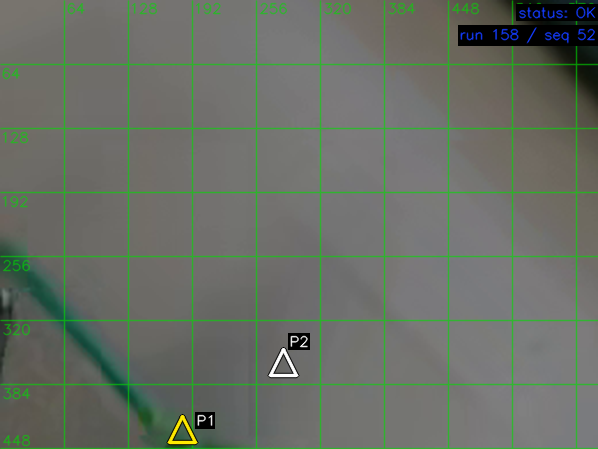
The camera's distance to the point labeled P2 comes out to 24.1 centimeters.
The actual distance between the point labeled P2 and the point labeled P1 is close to 4.0 centimeters.
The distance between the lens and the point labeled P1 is 21.0 centimeters.
